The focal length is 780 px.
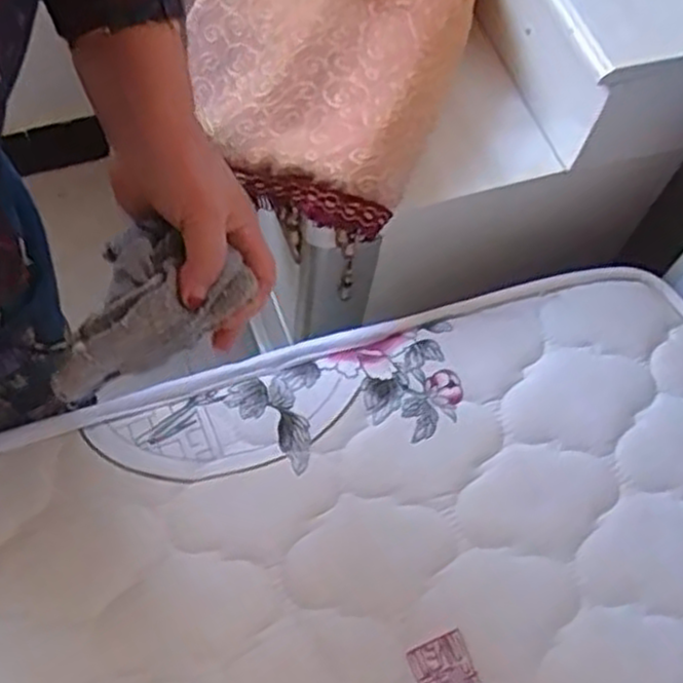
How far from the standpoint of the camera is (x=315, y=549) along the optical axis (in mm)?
626

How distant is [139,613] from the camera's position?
1.912 feet

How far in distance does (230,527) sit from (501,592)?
8.75 inches

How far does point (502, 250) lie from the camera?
0.94 m

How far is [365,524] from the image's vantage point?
2.116 ft

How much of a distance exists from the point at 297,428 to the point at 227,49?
33.7 cm

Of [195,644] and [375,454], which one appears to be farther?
[375,454]

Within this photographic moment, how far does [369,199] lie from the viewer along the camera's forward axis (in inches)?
26.17

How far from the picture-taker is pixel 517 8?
0.75 meters

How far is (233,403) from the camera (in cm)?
68.2

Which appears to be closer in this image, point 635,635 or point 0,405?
point 635,635

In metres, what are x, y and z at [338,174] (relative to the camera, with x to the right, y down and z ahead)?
(-0.003, -0.138, 0.653)

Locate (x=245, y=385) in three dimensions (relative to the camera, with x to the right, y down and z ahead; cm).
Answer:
(-8.6, 4.0, 69.4)

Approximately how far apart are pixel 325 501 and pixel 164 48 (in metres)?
0.37

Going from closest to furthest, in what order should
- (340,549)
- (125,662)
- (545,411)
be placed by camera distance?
(125,662) → (340,549) → (545,411)

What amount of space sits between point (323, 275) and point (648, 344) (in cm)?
31.1

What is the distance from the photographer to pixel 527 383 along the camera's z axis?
72.0cm

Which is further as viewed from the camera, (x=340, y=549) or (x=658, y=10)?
(x=658, y=10)

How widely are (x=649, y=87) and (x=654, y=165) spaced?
7.4cm

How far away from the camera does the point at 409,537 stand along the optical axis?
64.4 cm

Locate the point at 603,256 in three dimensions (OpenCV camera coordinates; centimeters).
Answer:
(28.1, -9.1, 87.4)

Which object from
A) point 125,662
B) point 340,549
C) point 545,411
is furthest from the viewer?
point 545,411

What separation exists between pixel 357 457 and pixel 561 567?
0.18 metres
